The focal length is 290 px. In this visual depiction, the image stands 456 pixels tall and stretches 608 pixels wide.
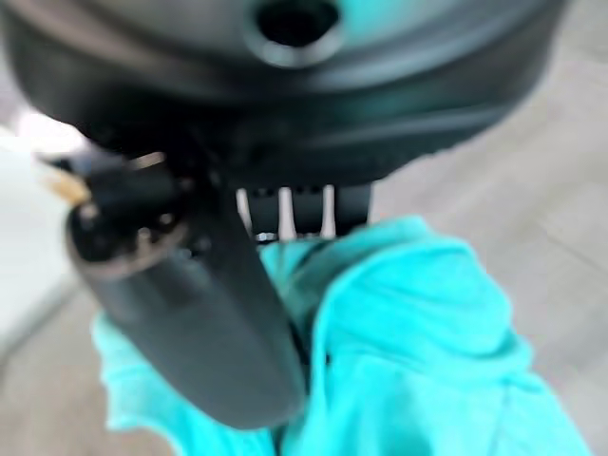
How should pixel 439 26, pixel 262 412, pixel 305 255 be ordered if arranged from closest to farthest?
1. pixel 439 26
2. pixel 262 412
3. pixel 305 255

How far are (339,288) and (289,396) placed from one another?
0.03 m

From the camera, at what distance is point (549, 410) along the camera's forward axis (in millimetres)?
103

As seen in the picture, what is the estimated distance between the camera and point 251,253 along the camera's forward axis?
0.203 ft

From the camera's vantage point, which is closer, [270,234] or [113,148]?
[113,148]

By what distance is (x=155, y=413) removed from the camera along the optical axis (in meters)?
0.09

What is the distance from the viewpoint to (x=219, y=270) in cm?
5.5

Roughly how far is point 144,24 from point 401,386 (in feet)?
0.35

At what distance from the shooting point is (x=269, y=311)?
2.58 inches

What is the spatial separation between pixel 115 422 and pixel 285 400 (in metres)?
0.05

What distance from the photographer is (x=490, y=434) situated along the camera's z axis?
91mm

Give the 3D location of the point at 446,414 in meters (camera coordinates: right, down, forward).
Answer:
(0.045, 0.055, 0.089)

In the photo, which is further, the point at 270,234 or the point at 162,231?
the point at 270,234

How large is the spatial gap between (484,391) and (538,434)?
29 millimetres

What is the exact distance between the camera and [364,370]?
0.299 feet

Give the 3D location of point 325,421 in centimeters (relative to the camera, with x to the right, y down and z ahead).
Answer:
(0.7, 5.7, 9.0)

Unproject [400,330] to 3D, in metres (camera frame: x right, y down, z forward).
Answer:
(0.031, 0.030, 0.091)

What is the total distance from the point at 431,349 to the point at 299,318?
4.3 cm

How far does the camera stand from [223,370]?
64 millimetres

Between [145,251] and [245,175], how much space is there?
26 millimetres

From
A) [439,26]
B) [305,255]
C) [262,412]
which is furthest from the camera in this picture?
[305,255]

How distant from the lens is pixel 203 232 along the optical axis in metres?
0.05
